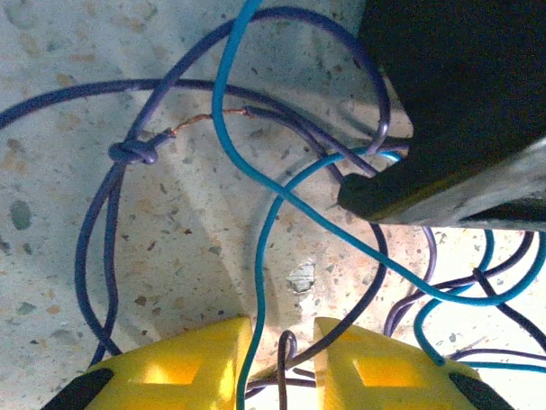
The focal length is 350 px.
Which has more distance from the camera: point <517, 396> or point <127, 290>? point <517, 396>
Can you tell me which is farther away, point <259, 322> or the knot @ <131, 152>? point <259, 322>
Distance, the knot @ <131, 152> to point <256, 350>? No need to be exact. ~62 mm
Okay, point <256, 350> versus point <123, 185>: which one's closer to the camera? point <123, 185>
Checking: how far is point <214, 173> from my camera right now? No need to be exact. ~74 mm
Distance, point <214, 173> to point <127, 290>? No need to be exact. ~32 mm
